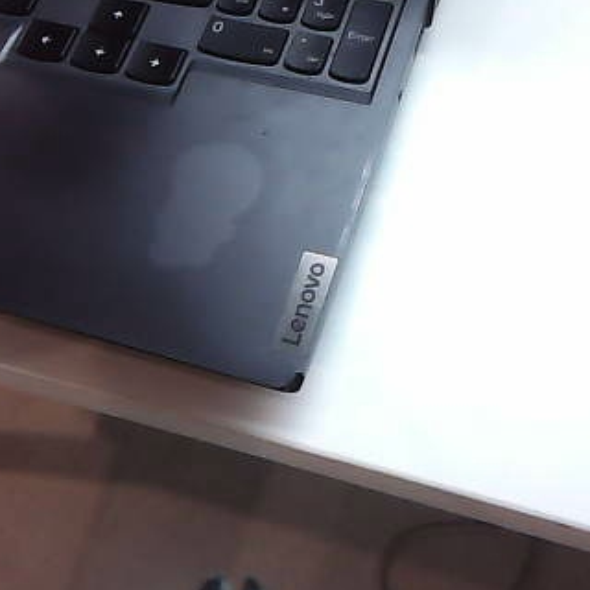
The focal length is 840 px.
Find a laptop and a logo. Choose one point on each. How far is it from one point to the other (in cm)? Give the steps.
Laptop: pixel (63, 72), depth ≈ 28.4 cm
Logo: pixel (318, 268), depth ≈ 24.0 cm
Offset in the image plane ≈ 10.8 cm
Depth offset = 28.4 - 24.0 = 4.4 cm
Straight-line distance = √(offset in the image plane² + depth offset²) = √(10.8² + 4.4²) = 11.7 cm
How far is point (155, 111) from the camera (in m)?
0.273
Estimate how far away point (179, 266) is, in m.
0.245
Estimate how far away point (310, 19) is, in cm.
28.4
